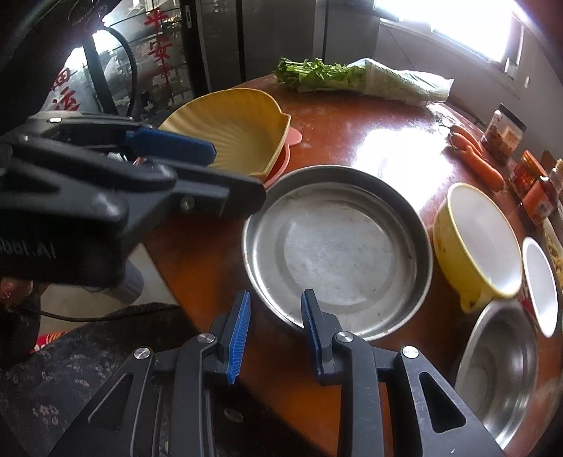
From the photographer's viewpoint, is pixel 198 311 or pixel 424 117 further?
pixel 424 117

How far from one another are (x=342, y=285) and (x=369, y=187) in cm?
8.6

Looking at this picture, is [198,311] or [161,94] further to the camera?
[161,94]

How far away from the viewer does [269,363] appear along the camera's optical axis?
120 millimetres

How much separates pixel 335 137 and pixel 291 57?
0.826 m

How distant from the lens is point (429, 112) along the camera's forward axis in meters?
0.354

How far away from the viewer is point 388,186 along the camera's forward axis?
15.6 centimetres

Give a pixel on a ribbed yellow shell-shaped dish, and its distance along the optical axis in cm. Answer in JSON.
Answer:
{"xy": [229, 130], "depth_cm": 20.7}

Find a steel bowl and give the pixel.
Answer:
(500,369)

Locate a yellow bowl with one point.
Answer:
(475, 243)

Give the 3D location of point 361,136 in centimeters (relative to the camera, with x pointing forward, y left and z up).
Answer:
(25.0, -11.0, 13.8)

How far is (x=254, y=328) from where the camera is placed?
132 mm

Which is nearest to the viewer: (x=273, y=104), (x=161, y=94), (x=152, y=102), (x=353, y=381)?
(x=353, y=381)

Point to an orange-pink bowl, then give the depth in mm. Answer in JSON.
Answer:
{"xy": [282, 158], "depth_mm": 171}

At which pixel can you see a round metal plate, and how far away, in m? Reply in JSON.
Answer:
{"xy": [338, 253], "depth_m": 0.153}

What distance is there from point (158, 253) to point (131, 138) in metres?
0.097

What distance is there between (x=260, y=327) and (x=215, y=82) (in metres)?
1.647

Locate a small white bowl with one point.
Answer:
[540,285]

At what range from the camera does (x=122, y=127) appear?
3.39 inches

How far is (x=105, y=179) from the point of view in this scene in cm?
4.1

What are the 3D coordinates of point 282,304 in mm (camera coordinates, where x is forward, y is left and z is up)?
(132, -3, -40)

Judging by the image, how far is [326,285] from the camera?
5.56 inches

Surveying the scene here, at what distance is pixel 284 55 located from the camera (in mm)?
720
